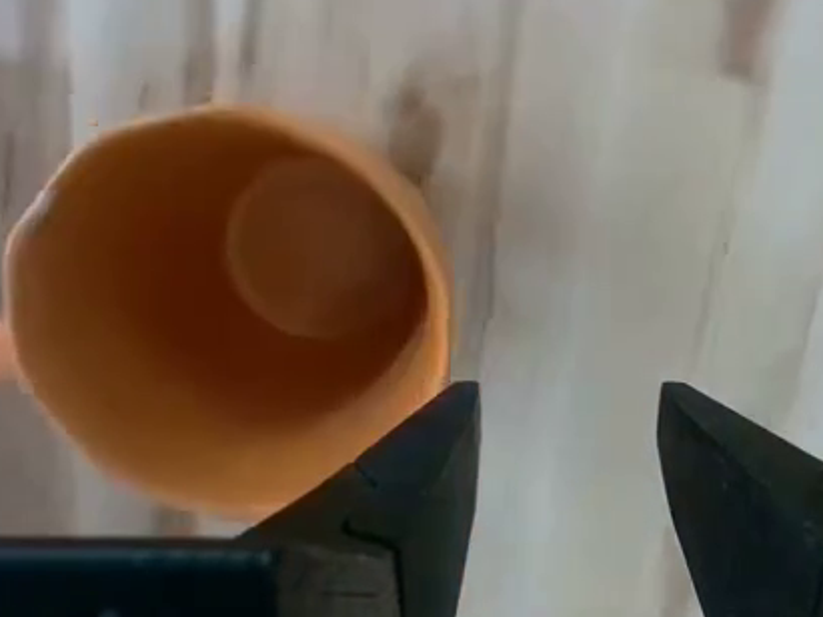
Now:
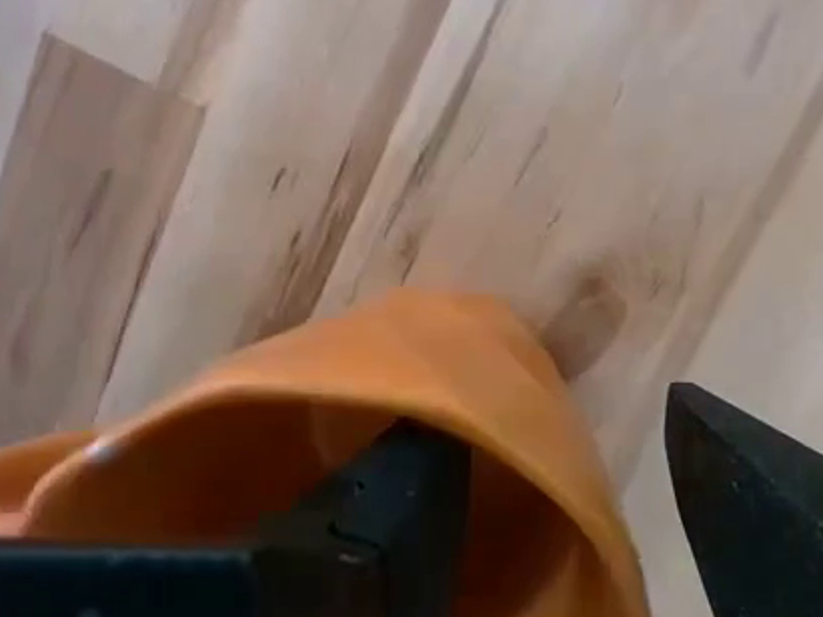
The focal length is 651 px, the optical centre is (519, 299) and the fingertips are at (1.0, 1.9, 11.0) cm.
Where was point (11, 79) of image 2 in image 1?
out of view
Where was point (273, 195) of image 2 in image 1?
[143, 108]
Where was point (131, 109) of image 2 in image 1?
[8, 80]
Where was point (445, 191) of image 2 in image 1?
[275, 63]
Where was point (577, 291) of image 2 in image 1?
[401, 111]
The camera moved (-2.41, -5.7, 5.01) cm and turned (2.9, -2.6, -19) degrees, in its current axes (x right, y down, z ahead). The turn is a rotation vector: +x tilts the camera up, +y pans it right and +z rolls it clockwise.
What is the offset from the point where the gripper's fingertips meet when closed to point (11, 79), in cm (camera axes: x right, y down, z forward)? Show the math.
Match in image 1: out of view, so can't triangulate
Depth by eye: about 16.1 cm
Right of the camera: about -12.8 cm
Down from the camera: about -5.5 cm
Offset = (right, down, depth) - fingertips = (-12.8, -5.5, 16.1) - (1.0, 1.9, 11.0) = (-13.8, -7.4, 5.1) cm
Between the fingers? no
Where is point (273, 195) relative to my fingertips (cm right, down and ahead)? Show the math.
Match in image 1: (143, 108)
Lens distortion: small
With the camera's turn undone = (143, 108) rotated by (-2.9, 2.6, 19) degrees = (260, 44)
Parallax in y = 44 - 195 = -151 px
Pixels from centre = 44 - 299 = -255 px
Depth = (focal length * move down - pixels from centre * move ahead) / parallax = (651 * (-5.7) - (-255) * 5.01) / (-151) = (-3710.7 - (-1277.55)) / (-151) = -2433.15 / (-151) = 16.1 cm
Right of the camera = (x - centre x) * depth / focal length = (273 - 519) * 16.1 / 651 = -6.1 cm
Down from the camera = (y - centre y) * depth / focal length = (195 - 299) * 16.1 / 651 = -2.6 cm
Offset = (right, down, depth) - fingertips = (-6.1, -2.6, 16.1) - (1.0, 1.9, 11.0) = (-7.1, -4.5, 5.1) cm
Between the fingers? no
